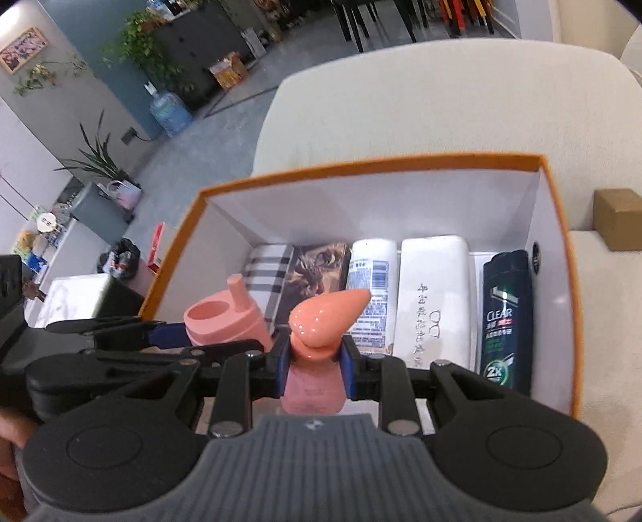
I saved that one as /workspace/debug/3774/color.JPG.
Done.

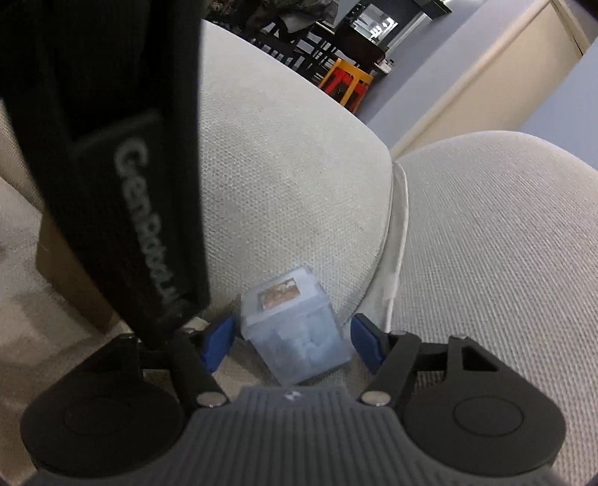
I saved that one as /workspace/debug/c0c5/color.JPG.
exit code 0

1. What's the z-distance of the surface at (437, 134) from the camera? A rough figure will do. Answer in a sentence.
The range from the camera to the surface at (437, 134) is 142 cm.
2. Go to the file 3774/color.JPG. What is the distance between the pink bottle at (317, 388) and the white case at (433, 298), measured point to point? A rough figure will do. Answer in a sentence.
Taking depth into account, the pink bottle at (317, 388) and the white case at (433, 298) are 13 cm apart.
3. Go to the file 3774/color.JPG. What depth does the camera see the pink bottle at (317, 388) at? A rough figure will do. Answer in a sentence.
The distance between the lens and the pink bottle at (317, 388) is 12 cm.
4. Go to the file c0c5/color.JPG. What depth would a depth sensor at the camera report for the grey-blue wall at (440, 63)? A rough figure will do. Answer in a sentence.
Along the camera's viewing axis, the grey-blue wall at (440, 63) is 115 cm out.
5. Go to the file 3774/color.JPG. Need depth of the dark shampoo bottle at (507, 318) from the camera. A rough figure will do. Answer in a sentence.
Looking through the camera, the dark shampoo bottle at (507, 318) is about 18 cm away.
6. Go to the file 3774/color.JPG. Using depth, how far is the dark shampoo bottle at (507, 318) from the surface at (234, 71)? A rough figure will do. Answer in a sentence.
The estimated distance from the surface at (234, 71) to the dark shampoo bottle at (507, 318) is 312 cm.
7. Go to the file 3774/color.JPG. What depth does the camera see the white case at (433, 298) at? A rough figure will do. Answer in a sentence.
From the lens, the white case at (433, 298) is about 22 cm away.
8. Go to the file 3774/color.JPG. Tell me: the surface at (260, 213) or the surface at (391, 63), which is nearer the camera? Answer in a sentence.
Between the surface at (260, 213) and the surface at (391, 63), the one more in the foreground is the surface at (260, 213).
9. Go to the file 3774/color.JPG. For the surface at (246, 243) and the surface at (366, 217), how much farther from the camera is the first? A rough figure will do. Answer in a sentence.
The difference in camera distance, the surface at (246, 243) minus the surface at (366, 217), is 9 cm.
